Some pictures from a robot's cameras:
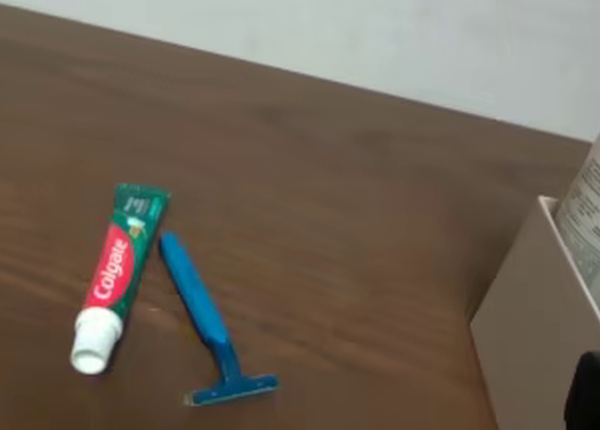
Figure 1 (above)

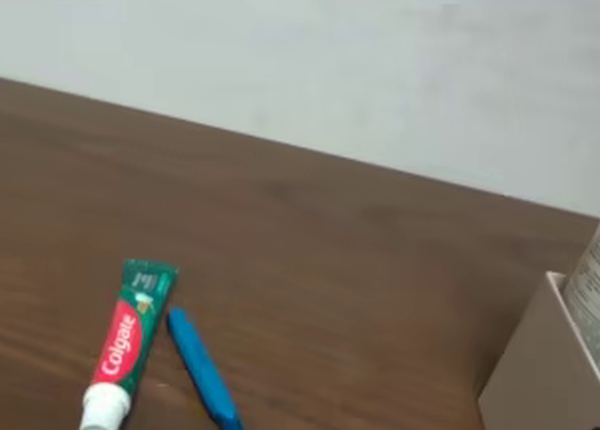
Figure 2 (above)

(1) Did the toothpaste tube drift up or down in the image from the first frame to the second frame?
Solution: down
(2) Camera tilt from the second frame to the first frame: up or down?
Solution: down
